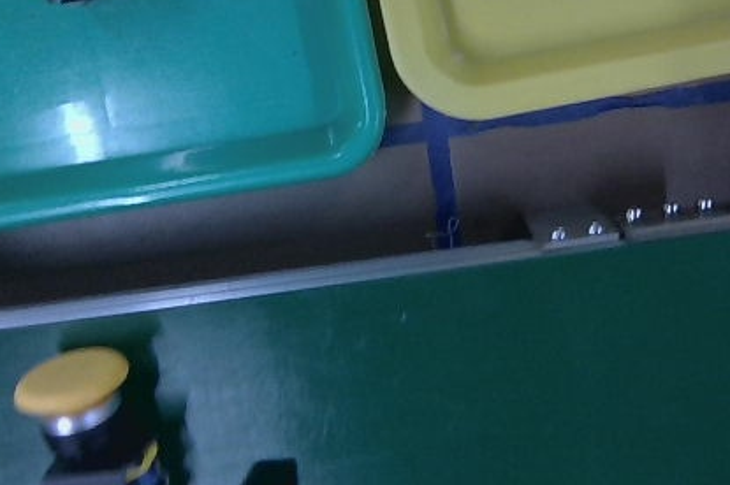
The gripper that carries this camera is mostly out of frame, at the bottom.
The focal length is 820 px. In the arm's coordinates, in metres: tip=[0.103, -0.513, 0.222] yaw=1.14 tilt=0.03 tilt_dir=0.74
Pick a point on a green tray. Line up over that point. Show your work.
Green tray: pixel (222, 76)
Going straight down, the gripper lands at: (503, 276)
Error right in the image ≈ -0.122 m
Error up in the image ≈ 0.081 m
Image right, in the arm's axes = (cos(yaw), sin(yaw)) = (cos(1.14), sin(1.14)) = (0.418, 0.909)
Image up, in the arm's axes = (-sin(yaw), cos(yaw)) = (-0.909, 0.418)
Move = error right × image right + error up × image up = -0.122 × (0.418, 0.909) + 0.081 × (-0.909, 0.418) = (-0.125, -0.077) m
Target = tip + move = (0.103, -0.513) + (-0.125, -0.077) = (-0.022, -0.590) m
Length of the move = √((-0.125)² + (-0.077)²) = 0.147 m
Lined up before moving (within 0.02 m)? 0.147 ≥ 0.02, so no
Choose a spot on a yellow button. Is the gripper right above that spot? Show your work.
Yellow button: pixel (78, 380)
Going straight down, the gripper lands at: (503, 276)
Error right in the image ≈ -0.162 m
Error up in the image ≈ -0.033 m
Image right, in the arm's axes = (cos(yaw), sin(yaw)) = (cos(1.14), sin(1.14)) = (0.418, 0.909)
Image up, in the arm's axes = (-sin(yaw), cos(yaw)) = (-0.909, 0.418)
Move = error right × image right + error up × image up = -0.162 × (0.418, 0.909) + (-0.033) × (-0.909, 0.418) = (-0.038, -0.161) m
Target = tip + move = (0.103, -0.513) + (-0.038, -0.161) = (0.065, -0.674) m
Length of the move = √((-0.038)² + (-0.161)²) = 0.165 m
Lined up (within 0.02 m)? 0.165 ≥ 0.02, so no
